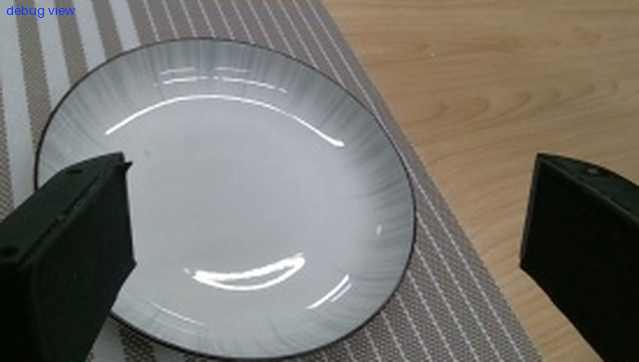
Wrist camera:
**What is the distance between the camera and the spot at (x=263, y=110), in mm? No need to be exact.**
293 millimetres

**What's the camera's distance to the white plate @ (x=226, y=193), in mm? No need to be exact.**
261 millimetres

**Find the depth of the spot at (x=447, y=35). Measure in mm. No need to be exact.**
425 millimetres

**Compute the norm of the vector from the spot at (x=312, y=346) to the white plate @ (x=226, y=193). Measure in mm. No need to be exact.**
95 millimetres

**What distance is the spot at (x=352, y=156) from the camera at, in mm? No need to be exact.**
287 millimetres

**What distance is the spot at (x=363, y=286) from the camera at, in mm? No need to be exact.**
237 millimetres

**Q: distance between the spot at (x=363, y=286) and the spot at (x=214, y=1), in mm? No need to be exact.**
231 millimetres

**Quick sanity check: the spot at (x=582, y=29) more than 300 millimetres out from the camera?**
Yes

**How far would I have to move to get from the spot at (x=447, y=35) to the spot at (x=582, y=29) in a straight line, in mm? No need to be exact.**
183 millimetres

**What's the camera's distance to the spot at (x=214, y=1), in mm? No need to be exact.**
350 millimetres

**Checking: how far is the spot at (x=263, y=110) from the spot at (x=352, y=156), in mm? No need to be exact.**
58 millimetres

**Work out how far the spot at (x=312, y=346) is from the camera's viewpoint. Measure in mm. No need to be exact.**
201 millimetres

